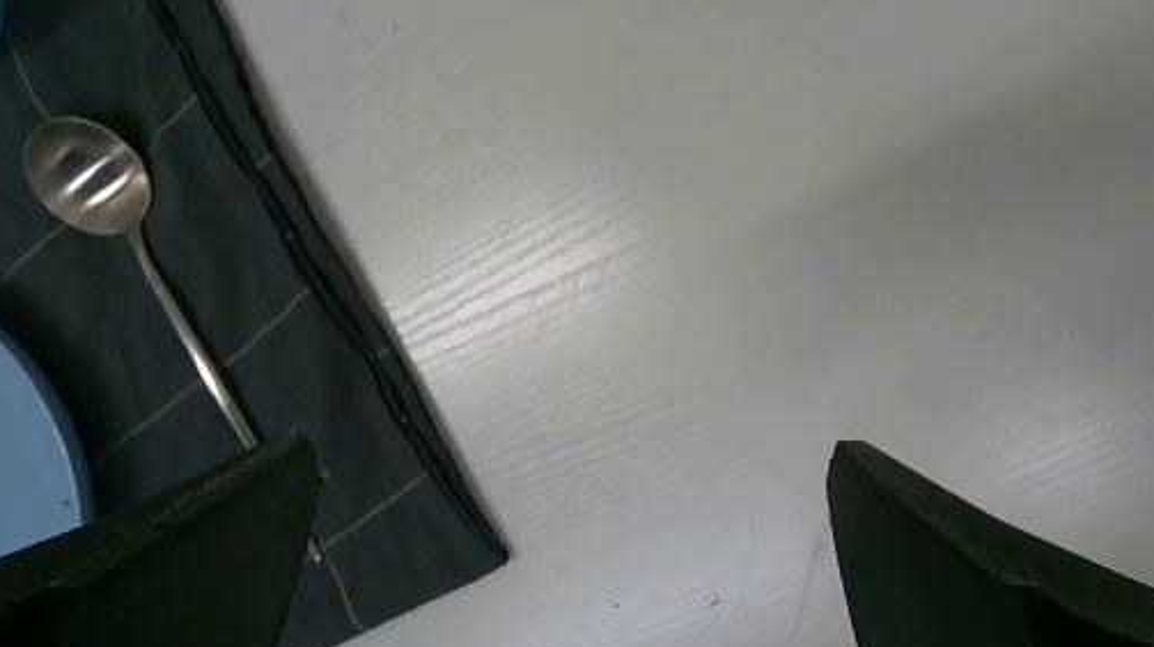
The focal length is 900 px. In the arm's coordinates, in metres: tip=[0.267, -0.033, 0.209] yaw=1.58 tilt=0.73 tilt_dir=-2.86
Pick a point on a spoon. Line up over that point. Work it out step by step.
Spoon: pixel (86, 175)
Going straight down, the gripper lands at: (716, 307)
Gap right in the image ≈ -0.254 m
Gap up in the image ≈ 0.050 m
Image right, in the arm's axes = (cos(yaw), sin(yaw)) = (cos(1.58), sin(1.58)) = (-0.009, 1.000)
Image up, in the arm's axes = (-sin(yaw), cos(yaw)) = (-1.000, -0.009)
Move = gap right × image right + gap up × image up = -0.254 × (-0.009, 1.000) + 0.050 × (-1.000, -0.009) = (-0.048, -0.254) m
Target = tip + move = (0.267, -0.033) + (-0.048, -0.254) = (0.219, -0.287) m
Distance to move = √((-0.048)² + (-0.254)²) = 0.258 m
Lined up already (within 0.02 m)? 0.258 ≥ 0.02, so no
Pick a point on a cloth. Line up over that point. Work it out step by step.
Cloth: pixel (115, 40)
Going straight down, the gripper lands at: (716, 307)
Gap right in the image ≈ -0.245 m
Gap up in the image ≈ 0.104 m
Image right, in the arm's axes = (cos(yaw), sin(yaw)) = (cos(1.58), sin(1.58)) = (-0.009, 1.000)
Image up, in the arm's axes = (-sin(yaw), cos(yaw)) = (-1.000, -0.009)
Move = gap right × image right + gap up × image up = -0.245 × (-0.009, 1.000) + 0.104 × (-1.000, -0.009) = (-0.102, -0.246) m
Target = tip + move = (0.267, -0.033) + (-0.102, -0.246) = (0.165, -0.279) m
Distance to move = √((-0.102)² + (-0.246)²) = 0.266 m
Lined up already (within 0.02 m)? 0.266 ≥ 0.02, so no
